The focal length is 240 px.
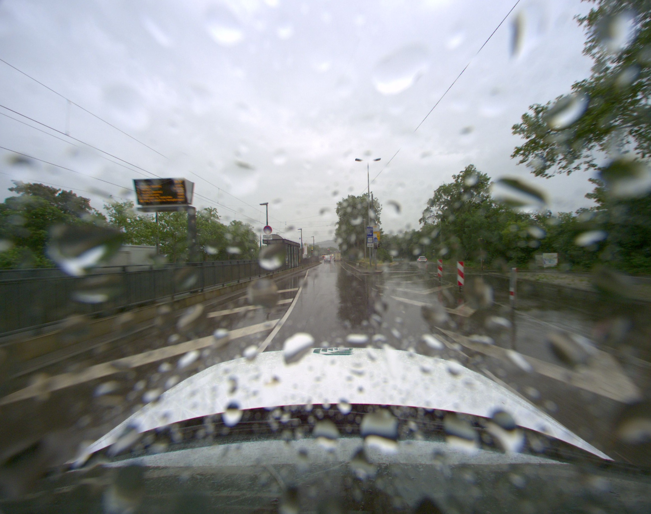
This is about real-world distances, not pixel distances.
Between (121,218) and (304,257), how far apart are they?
2530 centimetres

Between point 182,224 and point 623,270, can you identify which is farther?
point 182,224

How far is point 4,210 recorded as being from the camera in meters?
28.8

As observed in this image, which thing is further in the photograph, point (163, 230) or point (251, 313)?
point (163, 230)

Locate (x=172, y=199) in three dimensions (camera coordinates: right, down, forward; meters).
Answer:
(-4.92, -1.74, 7.62)

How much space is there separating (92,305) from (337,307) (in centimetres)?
551

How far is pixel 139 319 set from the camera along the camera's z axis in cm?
522

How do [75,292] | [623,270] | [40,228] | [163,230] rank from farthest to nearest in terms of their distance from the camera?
[163,230], [40,228], [623,270], [75,292]

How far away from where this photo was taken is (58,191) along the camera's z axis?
1373 inches

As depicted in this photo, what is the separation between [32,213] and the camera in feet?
102

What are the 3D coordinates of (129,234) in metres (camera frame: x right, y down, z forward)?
(-27.29, -2.89, 33.22)

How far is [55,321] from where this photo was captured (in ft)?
12.5

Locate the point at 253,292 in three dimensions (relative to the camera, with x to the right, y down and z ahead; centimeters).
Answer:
(-336, 159, 1069)

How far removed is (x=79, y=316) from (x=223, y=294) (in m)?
4.82

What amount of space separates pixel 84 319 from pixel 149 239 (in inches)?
1560

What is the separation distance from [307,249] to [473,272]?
89.2ft

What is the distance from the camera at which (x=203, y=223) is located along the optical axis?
4919 cm

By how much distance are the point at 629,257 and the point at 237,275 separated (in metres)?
24.0

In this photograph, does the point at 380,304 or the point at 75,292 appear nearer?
the point at 75,292

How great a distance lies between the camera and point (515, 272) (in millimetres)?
6133

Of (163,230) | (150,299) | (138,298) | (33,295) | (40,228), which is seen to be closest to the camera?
(33,295)

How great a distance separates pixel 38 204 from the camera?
28227 millimetres

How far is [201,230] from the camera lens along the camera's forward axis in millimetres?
49083
